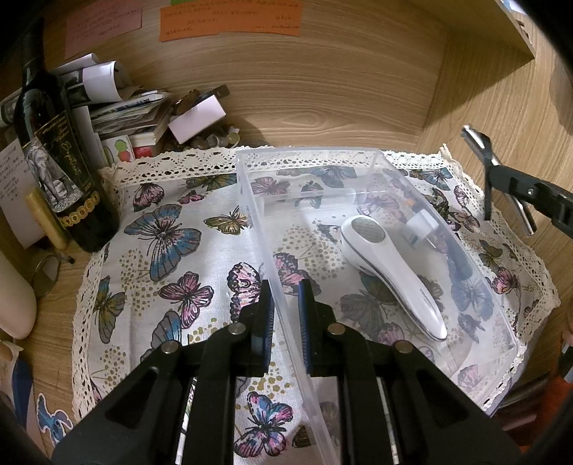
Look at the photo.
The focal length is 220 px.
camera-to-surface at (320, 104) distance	0.329 m
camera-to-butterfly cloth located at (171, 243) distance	0.198 m
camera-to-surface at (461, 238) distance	0.249 m
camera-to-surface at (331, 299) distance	0.179 m
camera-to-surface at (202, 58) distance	0.224 m
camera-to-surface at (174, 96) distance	0.253 m
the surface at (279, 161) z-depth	0.213 m
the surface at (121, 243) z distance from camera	0.189 m
